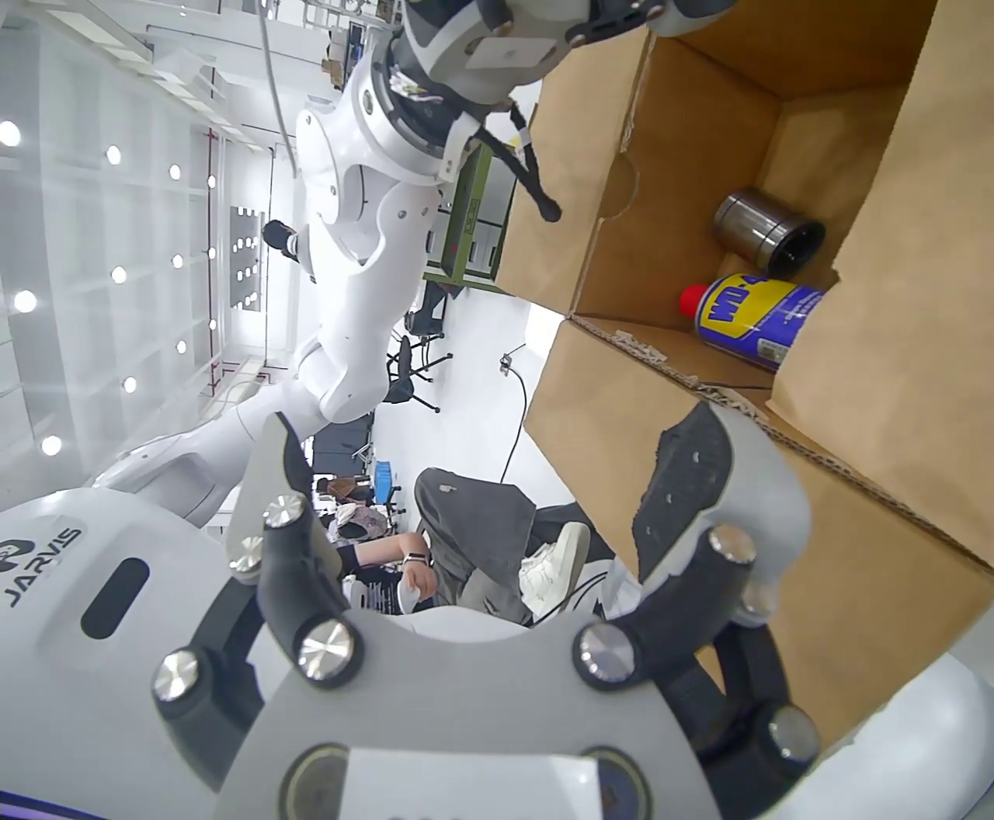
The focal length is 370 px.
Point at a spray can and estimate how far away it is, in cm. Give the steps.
Pixel: (754, 317)
Edge pixels: (728, 352), (759, 276)
Apparent span = √((759 − 728)² + (352 − 276)²) = 82 px
Actual span ≈ 6.2 cm
Distance = focal length × actual span ÷ apparent span = 370 × 6.2 ÷ 82 = 28.0 cm
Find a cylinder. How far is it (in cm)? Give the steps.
Pixel: (761, 229)
Edge pixels: (718, 209), (811, 257)
Apparent span = √((811 − 718)² + (257 − 209)²) = 105 px
Actual span ≈ 8.4 cm
Distance = focal length × actual span ÷ apparent span = 370 × 8.4 ÷ 105 = 29.6 cm
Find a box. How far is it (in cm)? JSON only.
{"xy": [792, 98], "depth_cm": 28.9}
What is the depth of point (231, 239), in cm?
585.1
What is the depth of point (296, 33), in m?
4.670
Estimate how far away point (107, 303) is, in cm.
441.3
